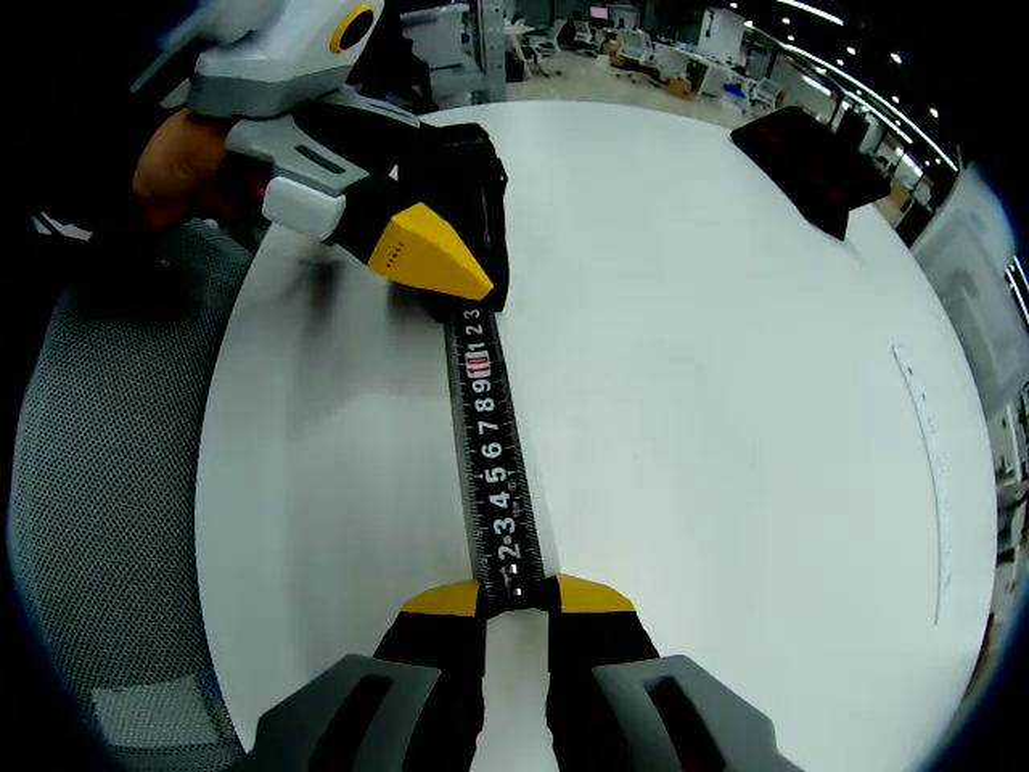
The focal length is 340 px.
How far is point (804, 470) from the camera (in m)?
0.141
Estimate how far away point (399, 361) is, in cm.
16.4
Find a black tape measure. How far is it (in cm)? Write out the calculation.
Position in the image: (494, 486)
Endpoints: (459, 466), (521, 455)
Apparent span = √((521 − 459)² + (466 − 455)²) = 63 px
Real span ≈ 2.3 cm
Distance = focal length × real span ÷ apparent span = 340 × 2.3 ÷ 63 = 12.4 cm
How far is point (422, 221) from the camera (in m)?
0.115
